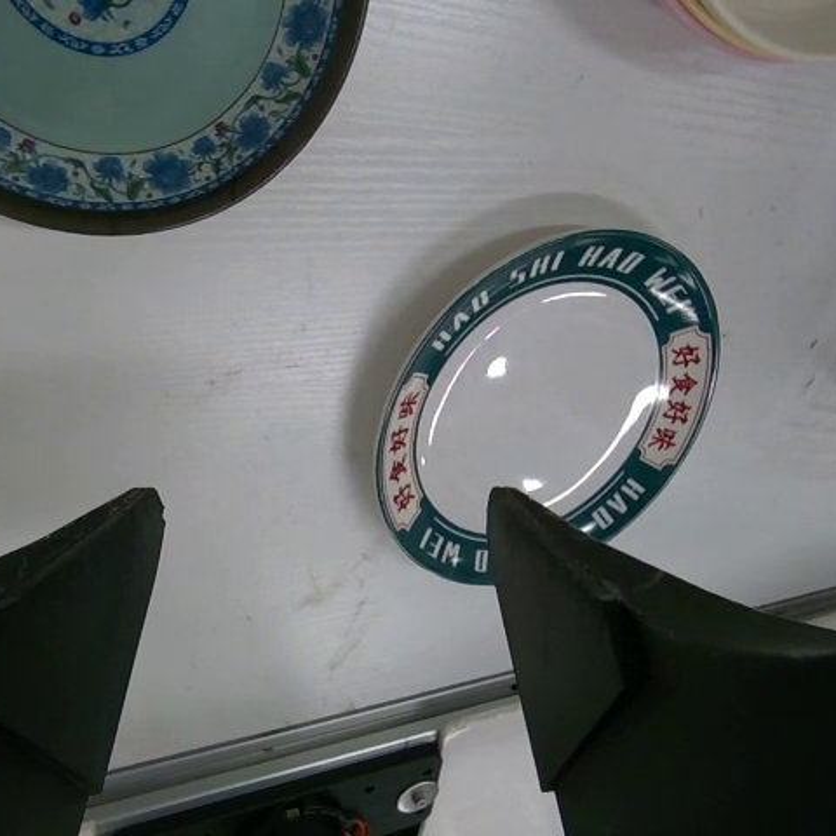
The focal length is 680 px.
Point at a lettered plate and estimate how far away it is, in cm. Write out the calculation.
Pixel: (559, 384)
Endpoints: (404, 550), (691, 263)
Span in the image = √((691 - 404)² + (550 - 263)²) = 406 px
Real span ≈ 17.5 cm
Distance = focal length · real span / span in the image = 680 · 17.5 / 406 = 29.3 cm
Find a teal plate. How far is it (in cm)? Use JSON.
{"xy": [110, 117], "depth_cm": 19.6}
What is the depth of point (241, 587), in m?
0.310
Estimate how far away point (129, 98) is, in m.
0.196
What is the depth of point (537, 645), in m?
0.112
